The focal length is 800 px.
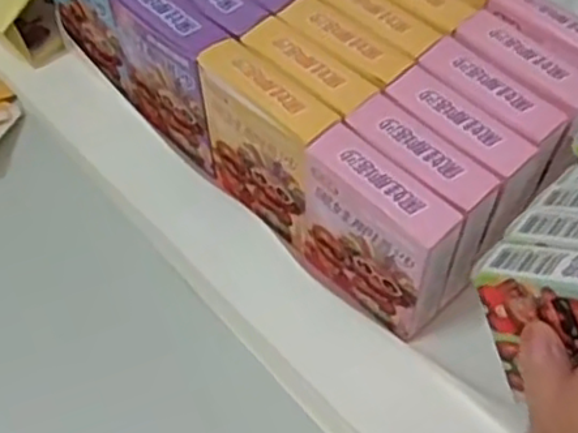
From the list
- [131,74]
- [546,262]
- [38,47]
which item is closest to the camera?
[546,262]

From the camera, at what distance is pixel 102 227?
0.559m

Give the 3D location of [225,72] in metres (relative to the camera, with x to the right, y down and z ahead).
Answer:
(-0.027, -0.061, 0.338)

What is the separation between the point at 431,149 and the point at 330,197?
4.5 centimetres

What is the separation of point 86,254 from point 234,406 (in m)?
0.149

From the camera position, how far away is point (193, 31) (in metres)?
0.355

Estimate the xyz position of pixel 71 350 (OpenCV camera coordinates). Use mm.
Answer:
(-148, 91, 544)

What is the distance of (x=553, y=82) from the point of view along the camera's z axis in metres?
0.340

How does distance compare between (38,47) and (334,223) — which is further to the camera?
(38,47)

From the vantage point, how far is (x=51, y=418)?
0.528 meters

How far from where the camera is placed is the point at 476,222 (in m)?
0.329

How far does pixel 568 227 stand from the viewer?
0.289 meters

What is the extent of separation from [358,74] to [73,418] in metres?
0.324

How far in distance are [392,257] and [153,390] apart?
29.2 centimetres

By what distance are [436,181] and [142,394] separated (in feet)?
1.056

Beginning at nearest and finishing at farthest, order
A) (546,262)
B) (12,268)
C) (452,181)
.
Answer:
1. (546,262)
2. (452,181)
3. (12,268)

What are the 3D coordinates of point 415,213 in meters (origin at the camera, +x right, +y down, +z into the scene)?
(0.048, -0.001, 0.302)

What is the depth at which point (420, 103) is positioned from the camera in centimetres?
33.5

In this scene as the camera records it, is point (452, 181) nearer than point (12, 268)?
Yes

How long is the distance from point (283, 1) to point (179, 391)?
30.3cm

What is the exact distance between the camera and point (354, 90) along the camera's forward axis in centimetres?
33.8

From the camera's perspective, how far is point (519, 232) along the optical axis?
296 mm
